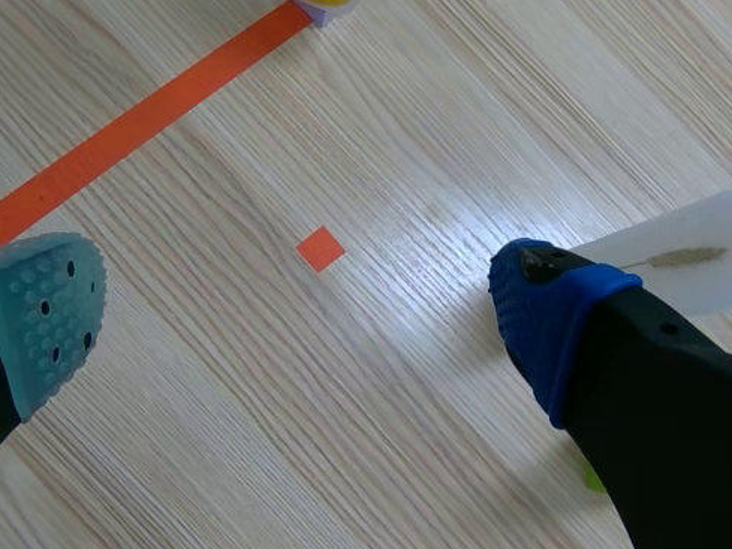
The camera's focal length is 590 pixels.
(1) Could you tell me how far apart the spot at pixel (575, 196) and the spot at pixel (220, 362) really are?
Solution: 235 millimeters.
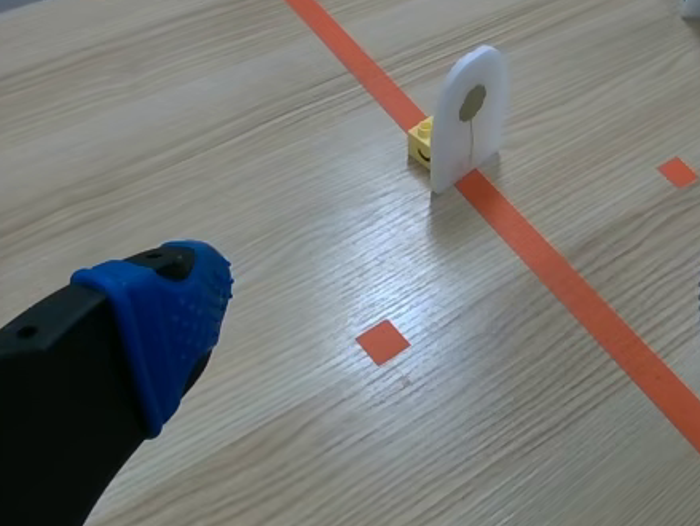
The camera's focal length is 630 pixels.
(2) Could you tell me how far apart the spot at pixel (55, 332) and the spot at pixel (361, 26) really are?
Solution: 416 millimeters.
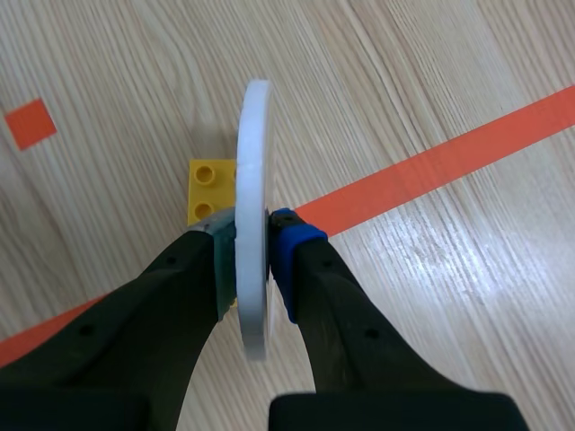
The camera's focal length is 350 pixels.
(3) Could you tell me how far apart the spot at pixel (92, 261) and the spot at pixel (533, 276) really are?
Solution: 221 millimeters.
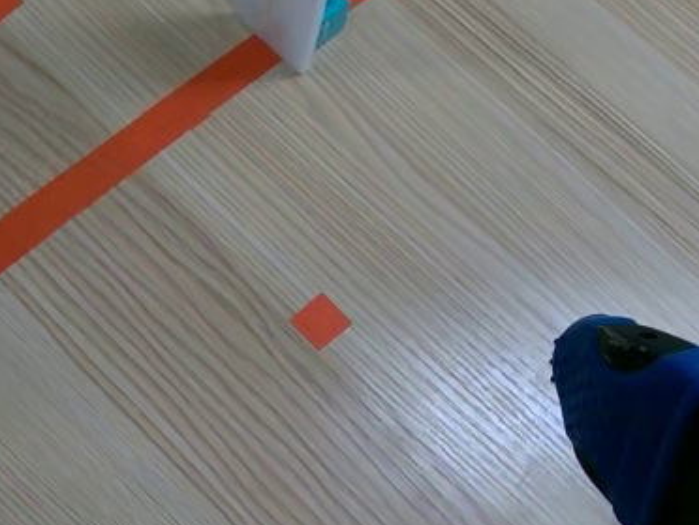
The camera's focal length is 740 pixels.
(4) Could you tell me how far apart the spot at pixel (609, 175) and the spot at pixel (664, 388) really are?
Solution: 304 millimeters.
